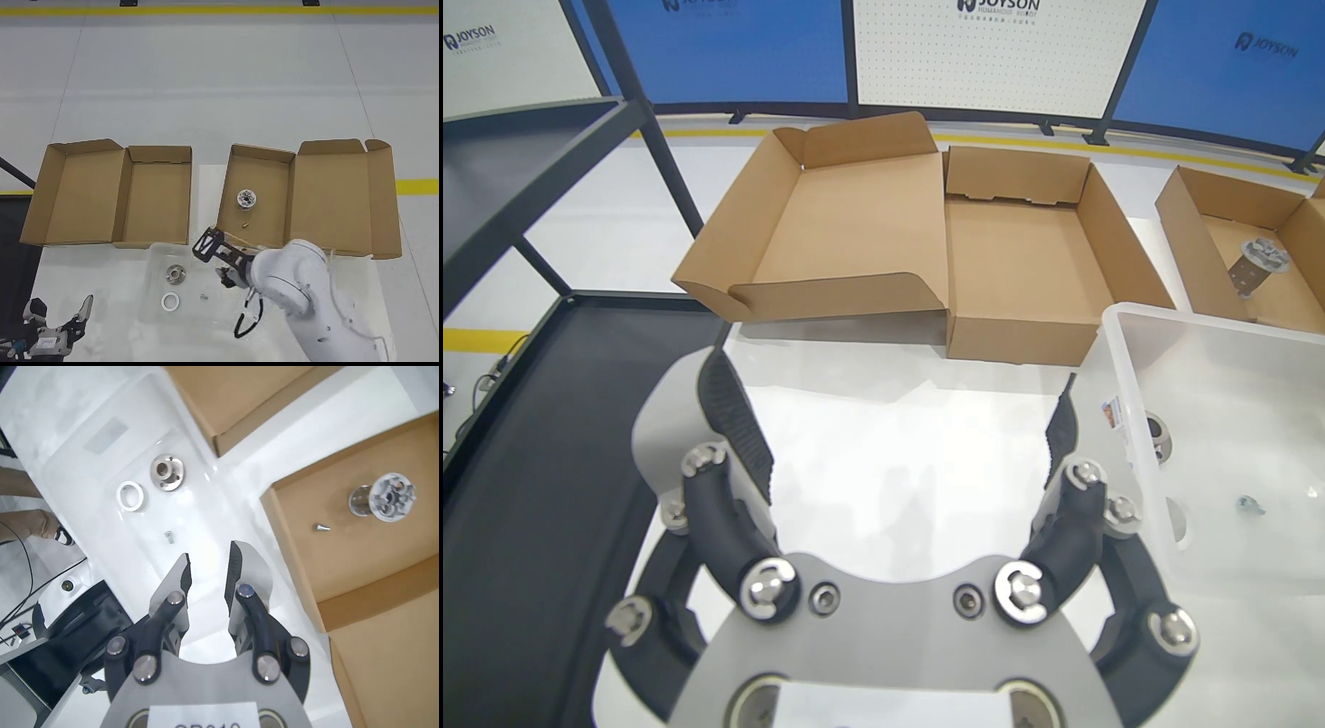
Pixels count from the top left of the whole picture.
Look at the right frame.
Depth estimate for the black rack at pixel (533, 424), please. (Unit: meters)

0.503 m

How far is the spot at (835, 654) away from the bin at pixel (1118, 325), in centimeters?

30.0 cm

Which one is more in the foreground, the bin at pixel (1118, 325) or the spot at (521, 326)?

the bin at pixel (1118, 325)

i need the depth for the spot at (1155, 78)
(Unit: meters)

1.549 m

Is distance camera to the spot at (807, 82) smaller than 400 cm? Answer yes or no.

yes

